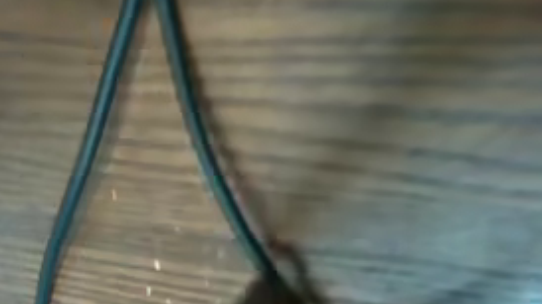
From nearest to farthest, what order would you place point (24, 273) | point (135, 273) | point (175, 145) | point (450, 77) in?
point (450, 77), point (175, 145), point (135, 273), point (24, 273)

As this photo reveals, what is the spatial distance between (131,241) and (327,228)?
59mm

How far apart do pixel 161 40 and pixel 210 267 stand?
0.197 feet

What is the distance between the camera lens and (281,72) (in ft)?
0.456

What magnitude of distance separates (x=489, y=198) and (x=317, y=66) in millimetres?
45

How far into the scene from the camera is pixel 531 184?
12.6 cm

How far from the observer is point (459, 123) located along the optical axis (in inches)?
5.03

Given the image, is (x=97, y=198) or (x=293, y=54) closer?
(x=293, y=54)

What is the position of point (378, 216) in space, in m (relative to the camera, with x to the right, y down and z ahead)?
(0.024, 0.015, 0.142)

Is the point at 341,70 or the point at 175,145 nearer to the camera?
the point at 341,70

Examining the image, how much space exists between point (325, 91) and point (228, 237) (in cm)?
4.8

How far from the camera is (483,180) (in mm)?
130

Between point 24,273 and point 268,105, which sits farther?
point 24,273

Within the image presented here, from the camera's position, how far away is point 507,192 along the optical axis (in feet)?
0.422

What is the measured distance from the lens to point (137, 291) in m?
0.183

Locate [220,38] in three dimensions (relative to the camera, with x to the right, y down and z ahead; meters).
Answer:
(-0.011, -0.024, 0.142)

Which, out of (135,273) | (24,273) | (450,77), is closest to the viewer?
(450,77)

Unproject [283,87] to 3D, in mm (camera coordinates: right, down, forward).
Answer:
(3, -14, 140)

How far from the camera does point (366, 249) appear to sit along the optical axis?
147mm

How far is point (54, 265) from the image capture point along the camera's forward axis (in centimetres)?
19.3

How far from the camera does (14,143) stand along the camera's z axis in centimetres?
18.0

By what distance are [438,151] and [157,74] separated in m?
0.066
